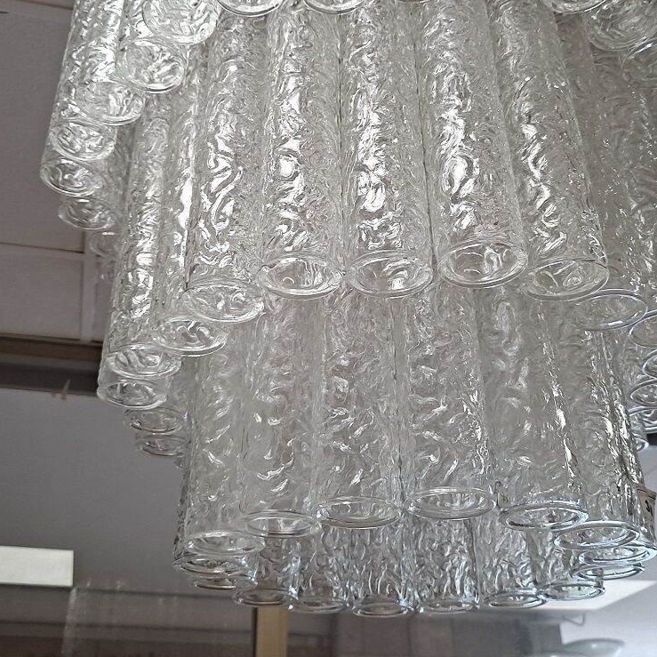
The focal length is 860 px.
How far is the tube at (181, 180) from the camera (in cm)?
65.5
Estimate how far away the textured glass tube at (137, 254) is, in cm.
67.4
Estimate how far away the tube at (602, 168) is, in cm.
65.2
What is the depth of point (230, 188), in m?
0.589
